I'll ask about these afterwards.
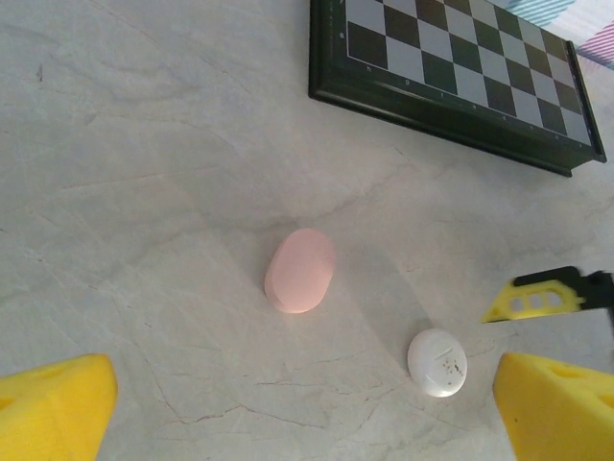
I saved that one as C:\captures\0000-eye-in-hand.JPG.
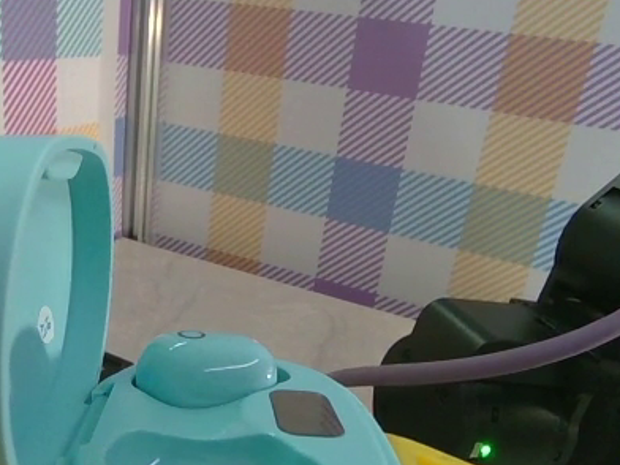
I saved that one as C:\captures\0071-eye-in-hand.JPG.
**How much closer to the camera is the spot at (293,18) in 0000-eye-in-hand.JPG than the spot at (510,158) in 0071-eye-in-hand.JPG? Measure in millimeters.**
414

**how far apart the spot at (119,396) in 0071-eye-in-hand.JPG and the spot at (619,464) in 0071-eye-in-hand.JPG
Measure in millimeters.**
250

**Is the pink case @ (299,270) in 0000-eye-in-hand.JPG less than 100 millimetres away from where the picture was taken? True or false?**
false

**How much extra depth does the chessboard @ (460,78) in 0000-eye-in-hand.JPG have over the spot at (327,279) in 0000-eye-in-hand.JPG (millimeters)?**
107

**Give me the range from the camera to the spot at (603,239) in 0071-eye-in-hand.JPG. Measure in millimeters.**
277

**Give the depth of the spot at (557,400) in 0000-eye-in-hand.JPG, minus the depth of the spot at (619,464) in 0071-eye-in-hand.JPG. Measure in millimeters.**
-193

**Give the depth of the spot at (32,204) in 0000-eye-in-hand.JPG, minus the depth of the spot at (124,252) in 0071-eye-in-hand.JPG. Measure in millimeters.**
-615

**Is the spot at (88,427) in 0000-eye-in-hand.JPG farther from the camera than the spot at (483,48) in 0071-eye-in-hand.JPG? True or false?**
false

